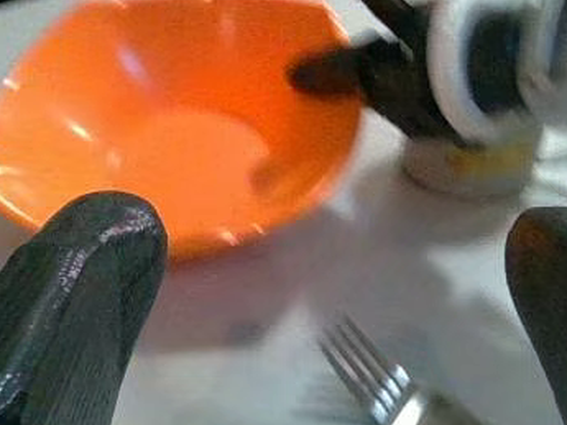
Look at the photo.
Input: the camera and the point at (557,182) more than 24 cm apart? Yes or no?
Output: Yes.
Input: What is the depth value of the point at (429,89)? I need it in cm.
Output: Maybe 27.1 cm.
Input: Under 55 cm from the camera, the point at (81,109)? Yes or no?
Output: Yes.
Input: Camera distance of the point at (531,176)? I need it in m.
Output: It's about 0.356 m away.
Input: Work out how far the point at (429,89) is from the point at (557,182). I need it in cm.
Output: My estimate is 13.3 cm.
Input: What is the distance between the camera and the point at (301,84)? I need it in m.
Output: Approximately 0.327 m.
